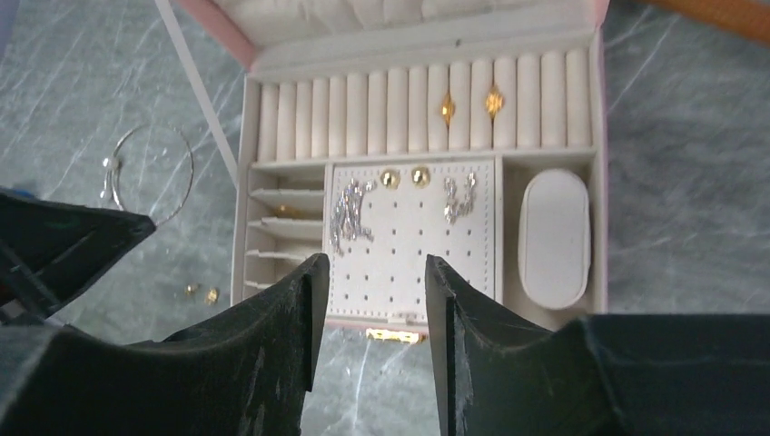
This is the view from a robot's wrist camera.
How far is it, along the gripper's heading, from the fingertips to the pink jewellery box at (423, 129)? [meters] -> 0.121 m
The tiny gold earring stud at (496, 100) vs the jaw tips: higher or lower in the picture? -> Higher
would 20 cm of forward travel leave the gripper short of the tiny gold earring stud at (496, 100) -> No
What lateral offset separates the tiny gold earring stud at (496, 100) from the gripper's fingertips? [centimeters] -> 6.7 cm right
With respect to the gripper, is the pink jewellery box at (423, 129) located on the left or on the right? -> Right
